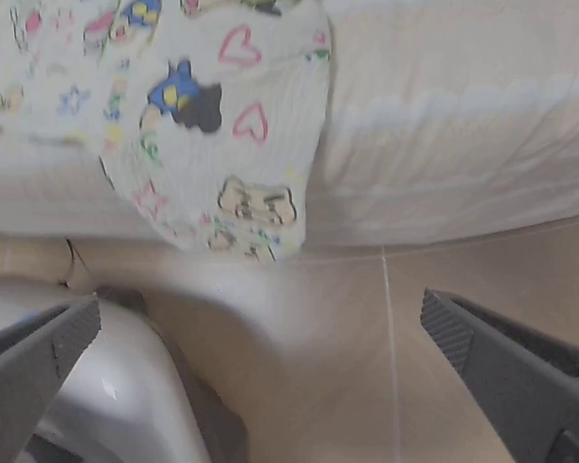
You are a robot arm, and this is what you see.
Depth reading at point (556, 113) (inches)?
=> About 6.9 inches
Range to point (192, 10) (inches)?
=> About 6.0 inches
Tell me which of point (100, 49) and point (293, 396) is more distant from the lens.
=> Point (293, 396)
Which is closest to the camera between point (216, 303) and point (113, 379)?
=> Point (113, 379)
